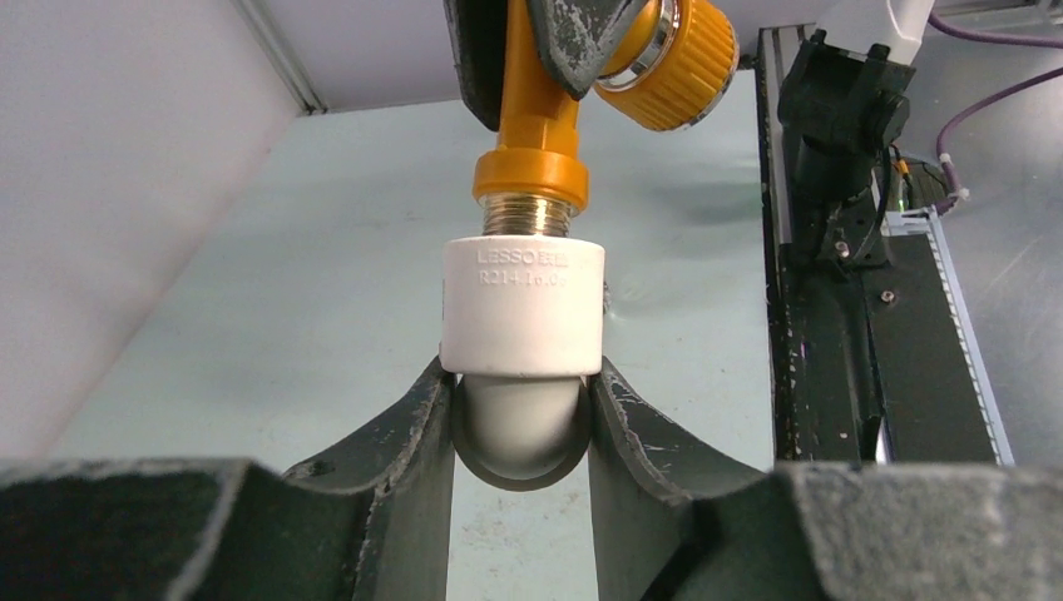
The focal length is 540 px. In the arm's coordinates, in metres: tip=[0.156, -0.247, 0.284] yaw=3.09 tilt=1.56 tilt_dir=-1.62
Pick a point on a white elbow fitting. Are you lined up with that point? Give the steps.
White elbow fitting: pixel (522, 281)
Going straight down, the gripper lands at: (526, 365)
Gap right in the image ≈ 0.011 m
Gap up in the image ≈ -0.007 m (measured parallel to the ground, though from here the point appears above the landing spot)
Image right, in the arm's axes = (cos(yaw), sin(yaw)) = (cos(3.09), sin(3.09)) = (-0.999, 0.052)
Image up, in the arm's axes = (-sin(yaw), cos(yaw)) = (-0.052, -0.999)
Move = gap right × image right + gap up × image up = 0.011 × (-0.999, 0.052) + (-0.007) × (-0.052, -0.999) = (-0.011, 0.008) m
New position = tip + move = (0.156, -0.247) + (-0.011, 0.008) = (0.145, -0.239) m
Length of the move = √((-0.011)² + 0.008²) = 0.014 m
Lined up (within 0.02 m)? 0.014 < 0.02, so yes
